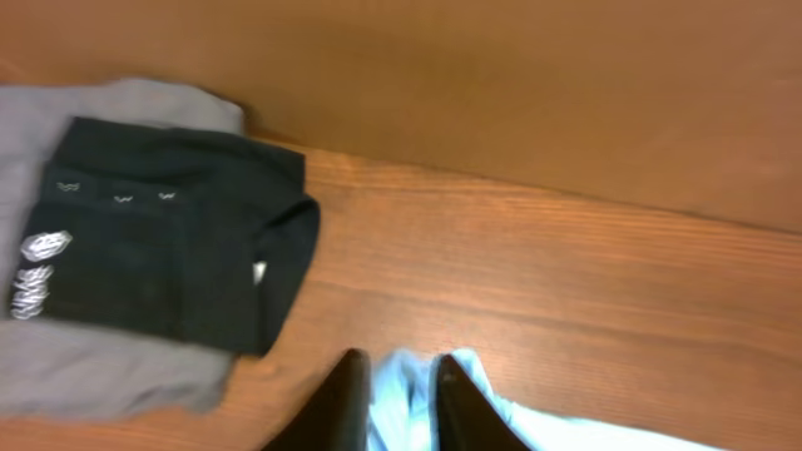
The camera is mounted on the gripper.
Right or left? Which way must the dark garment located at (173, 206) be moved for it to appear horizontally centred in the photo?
Right.
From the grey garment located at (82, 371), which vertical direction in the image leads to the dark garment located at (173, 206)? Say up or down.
Up.
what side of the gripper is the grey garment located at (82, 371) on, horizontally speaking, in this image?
Left.
